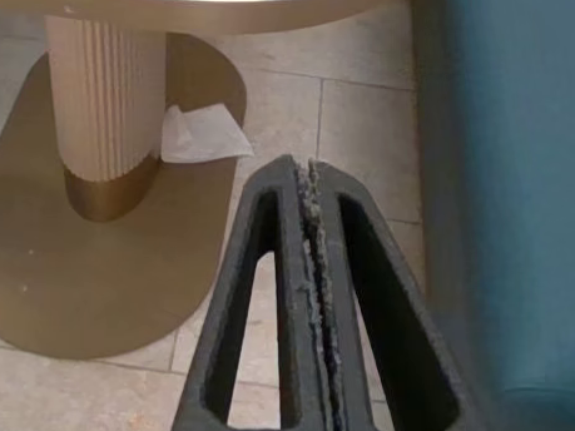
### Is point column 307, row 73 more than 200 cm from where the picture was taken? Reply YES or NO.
NO

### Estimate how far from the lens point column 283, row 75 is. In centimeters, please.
About 151.8 cm

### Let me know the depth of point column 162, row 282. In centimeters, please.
About 116.8 cm

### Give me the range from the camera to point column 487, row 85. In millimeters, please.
About 860 mm

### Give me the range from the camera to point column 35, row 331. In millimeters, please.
About 1089 mm

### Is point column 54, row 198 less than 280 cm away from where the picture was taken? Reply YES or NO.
YES

